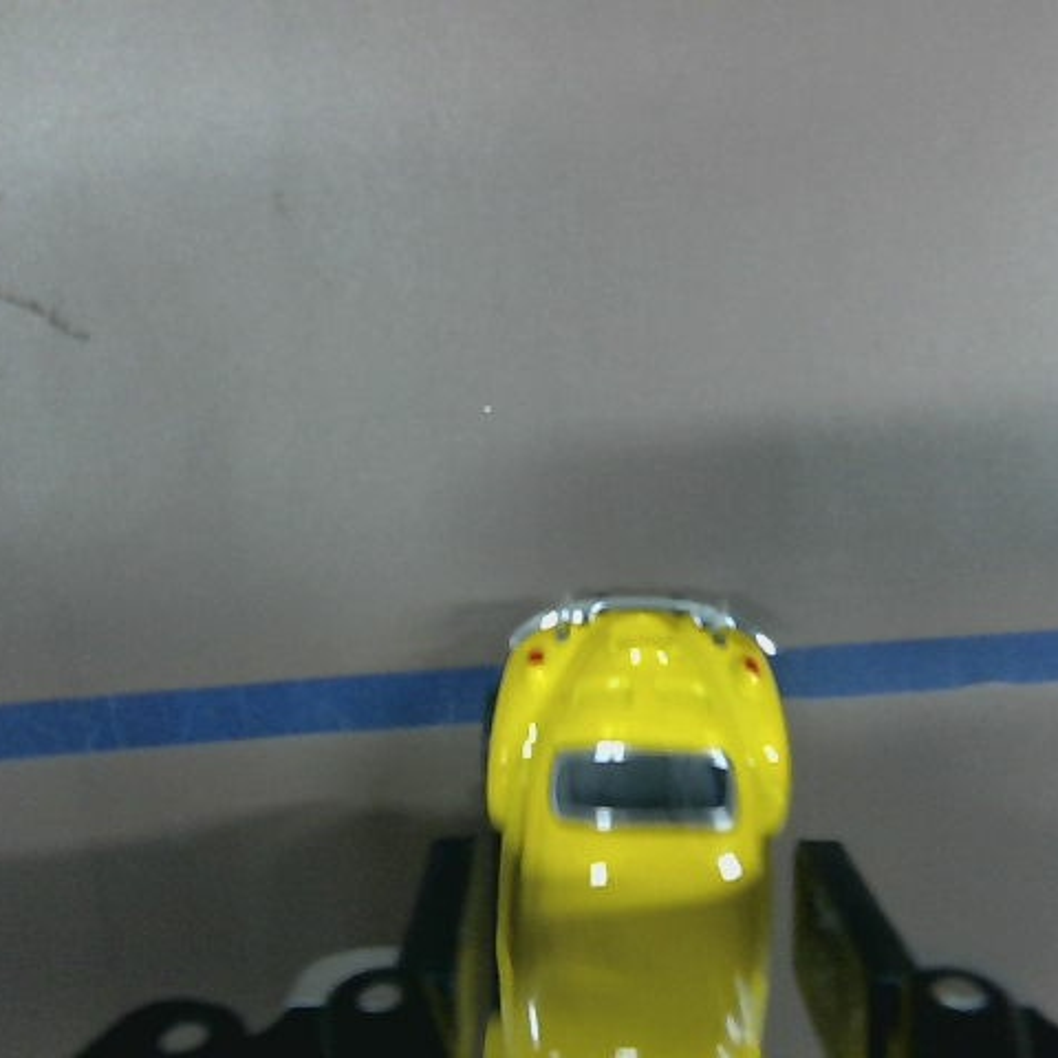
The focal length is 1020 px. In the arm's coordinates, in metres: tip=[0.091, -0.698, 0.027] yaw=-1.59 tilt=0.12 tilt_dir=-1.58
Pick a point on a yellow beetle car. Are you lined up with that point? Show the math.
Yellow beetle car: at (640, 739)
Spot straight below the gripper: (634, 899)
Error right in the picture ≈ 0.000 m
Error up in the picture ≈ 0.027 m
Picture right, in the arm's axes = (cos(yaw), sin(yaw)) = (cos(-1.59), sin(-1.59)) = (-0.019, -1.000)
Picture up, in the arm's axes = (-sin(yaw), cos(yaw)) = (1.000, -0.019)
Move = error right × picture right + error up × picture up = 0.000 × (-0.019, -1.000) + 0.027 × (1.000, -0.019) = (0.027, -0.001) m
Goal = tip + move = (0.091, -0.698) + (0.027, -0.001) = (0.118, -0.699) m
Length of the move = √(0.027² + (-0.001)²) = 0.027 m
Lined up (within 0.02 m)? 0.027 ≥ 0.02, so no
